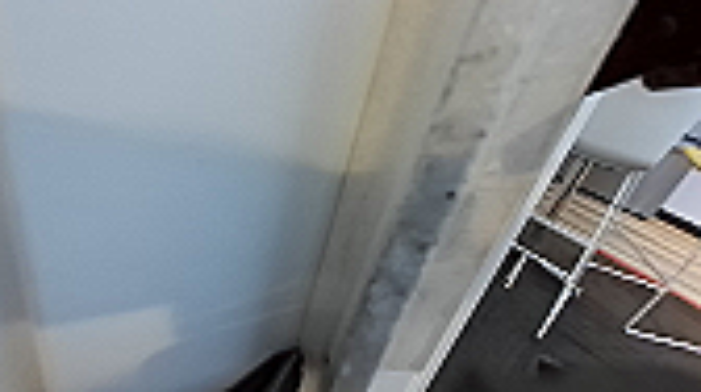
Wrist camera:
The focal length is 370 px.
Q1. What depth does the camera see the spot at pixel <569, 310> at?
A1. Roughly 1.83 m.

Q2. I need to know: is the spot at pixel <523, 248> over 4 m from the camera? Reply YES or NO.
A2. NO.

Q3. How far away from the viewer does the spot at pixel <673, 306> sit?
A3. Roughly 2.02 m.

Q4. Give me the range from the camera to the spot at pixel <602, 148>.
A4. Roughly 1.32 m.

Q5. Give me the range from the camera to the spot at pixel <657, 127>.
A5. Roughly 1.20 m.

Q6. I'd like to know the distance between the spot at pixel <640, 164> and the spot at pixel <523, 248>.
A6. Roughly 1.01 m.

